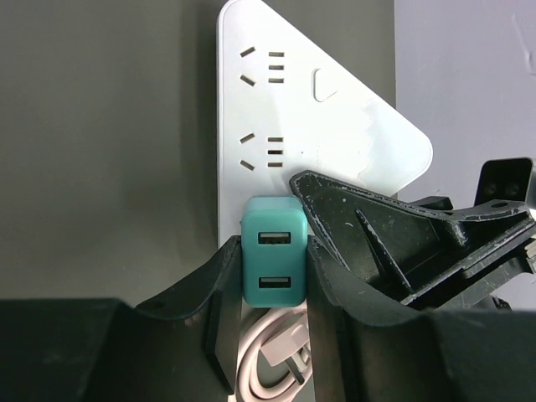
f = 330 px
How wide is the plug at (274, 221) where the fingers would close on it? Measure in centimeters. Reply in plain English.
Side to side, the width of the plug at (274, 221) is about 2.3 centimeters.

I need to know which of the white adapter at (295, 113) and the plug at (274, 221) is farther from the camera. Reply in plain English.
Of the white adapter at (295, 113) and the plug at (274, 221), the one sitting further away is the white adapter.

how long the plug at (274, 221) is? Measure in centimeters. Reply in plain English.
Based on the photo, the length of the plug at (274, 221) is estimated at 4.3 centimeters.

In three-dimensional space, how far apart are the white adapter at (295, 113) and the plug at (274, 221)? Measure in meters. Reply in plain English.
The direct distance between the white adapter at (295, 113) and the plug at (274, 221) works out to 0.064 meters.

